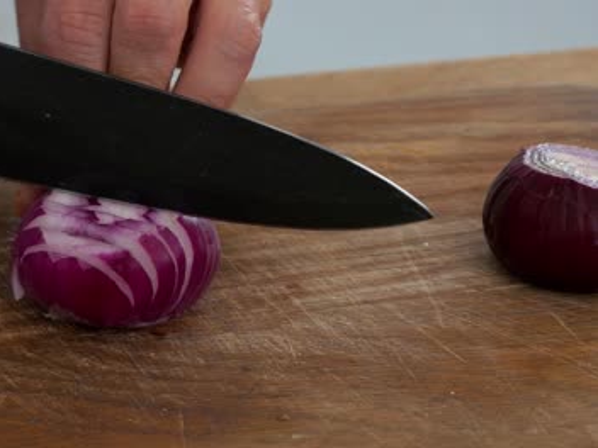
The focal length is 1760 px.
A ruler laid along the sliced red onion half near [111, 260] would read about seven centimetres.
